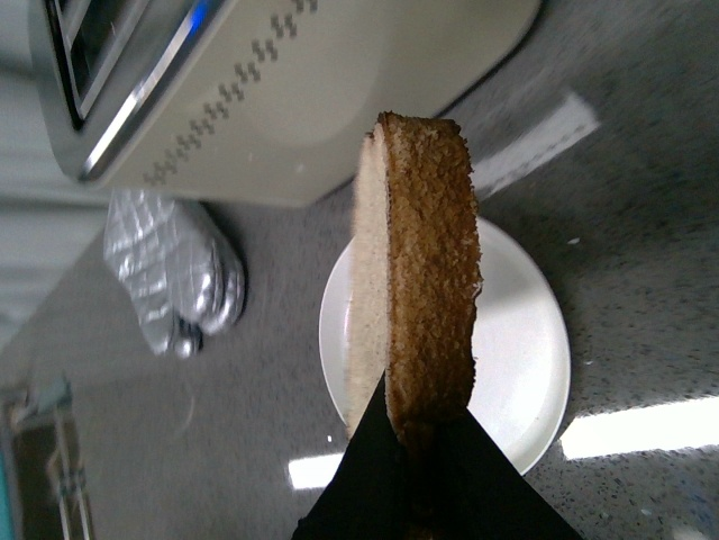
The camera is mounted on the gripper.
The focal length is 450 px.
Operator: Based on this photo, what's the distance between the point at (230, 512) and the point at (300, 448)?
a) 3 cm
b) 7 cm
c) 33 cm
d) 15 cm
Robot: d
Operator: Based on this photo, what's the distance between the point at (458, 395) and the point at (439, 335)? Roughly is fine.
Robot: 1 cm
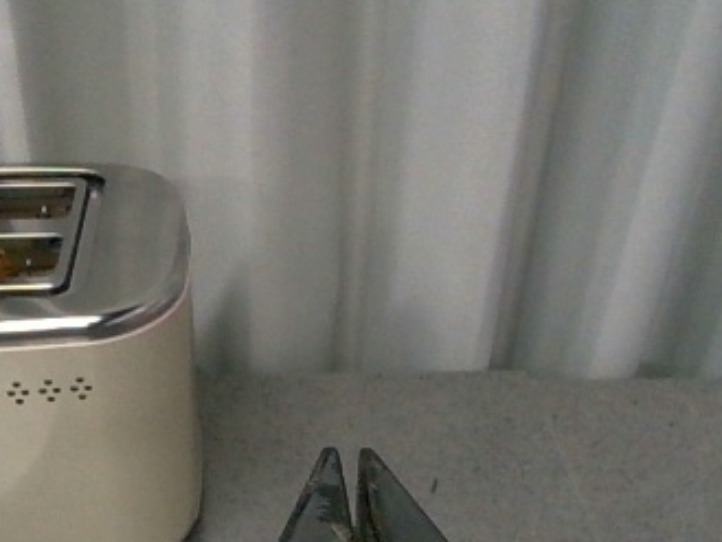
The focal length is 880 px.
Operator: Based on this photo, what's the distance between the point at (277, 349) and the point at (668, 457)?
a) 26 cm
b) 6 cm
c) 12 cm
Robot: a
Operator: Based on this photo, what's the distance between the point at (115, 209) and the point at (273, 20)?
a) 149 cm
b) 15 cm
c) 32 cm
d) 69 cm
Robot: b
